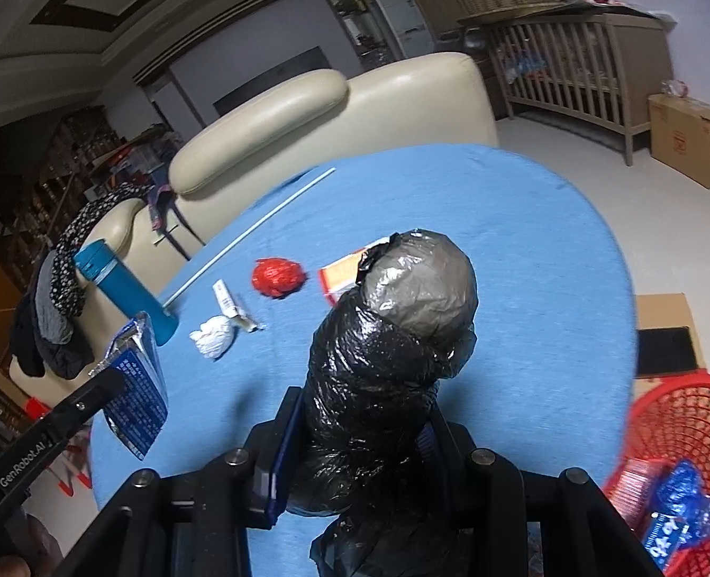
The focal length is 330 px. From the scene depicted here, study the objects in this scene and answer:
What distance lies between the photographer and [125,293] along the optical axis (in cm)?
44.5

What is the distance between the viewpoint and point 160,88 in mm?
3442

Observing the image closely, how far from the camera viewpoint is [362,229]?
1.558 ft

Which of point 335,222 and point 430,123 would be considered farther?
point 430,123

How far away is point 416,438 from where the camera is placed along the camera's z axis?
9.2cm

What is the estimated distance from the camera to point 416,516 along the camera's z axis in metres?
0.076

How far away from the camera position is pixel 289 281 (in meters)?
0.412

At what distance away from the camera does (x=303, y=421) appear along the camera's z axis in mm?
97

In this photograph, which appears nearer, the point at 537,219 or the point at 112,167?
the point at 537,219

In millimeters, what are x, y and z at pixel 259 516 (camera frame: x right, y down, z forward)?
(-22, 52, 58)

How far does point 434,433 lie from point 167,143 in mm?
4586

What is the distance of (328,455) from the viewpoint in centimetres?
9.2

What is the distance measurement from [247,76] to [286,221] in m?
4.400

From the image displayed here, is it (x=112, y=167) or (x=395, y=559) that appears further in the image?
(x=112, y=167)

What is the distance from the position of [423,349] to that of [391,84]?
0.820 m

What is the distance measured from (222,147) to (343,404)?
794 mm

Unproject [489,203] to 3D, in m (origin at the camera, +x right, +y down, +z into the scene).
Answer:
(0.174, -0.112, 0.388)

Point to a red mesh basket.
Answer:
(709, 465)
